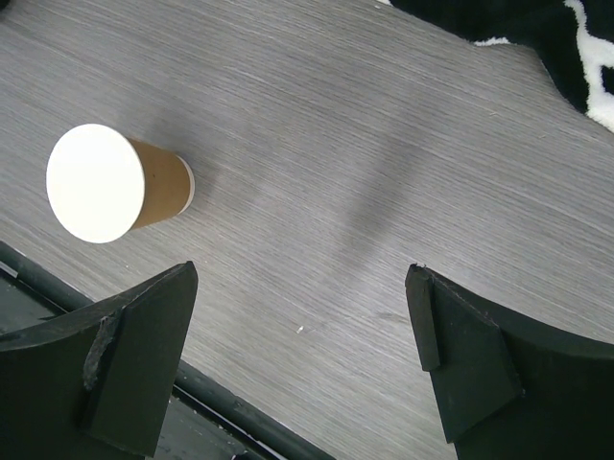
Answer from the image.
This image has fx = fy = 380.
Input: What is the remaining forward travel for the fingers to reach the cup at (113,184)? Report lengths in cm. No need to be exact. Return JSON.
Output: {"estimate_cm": 12}
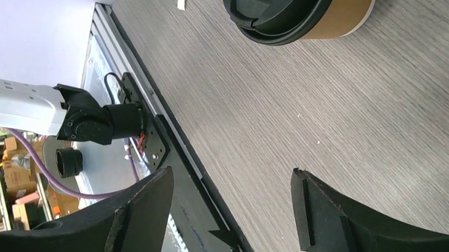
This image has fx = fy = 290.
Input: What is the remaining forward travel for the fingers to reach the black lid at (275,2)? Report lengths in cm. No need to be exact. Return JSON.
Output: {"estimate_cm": 9}
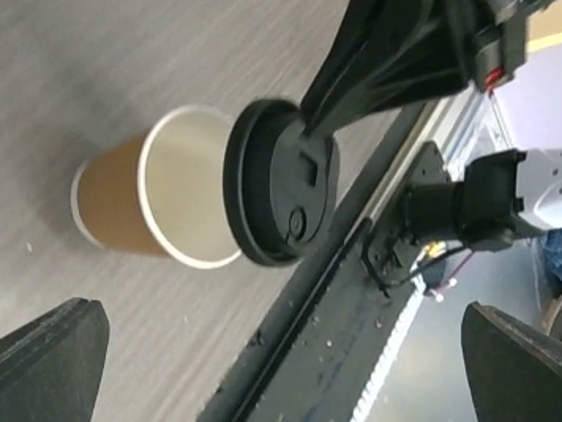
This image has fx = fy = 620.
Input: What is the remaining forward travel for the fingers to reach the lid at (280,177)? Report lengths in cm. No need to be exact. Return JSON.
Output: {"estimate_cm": 13}
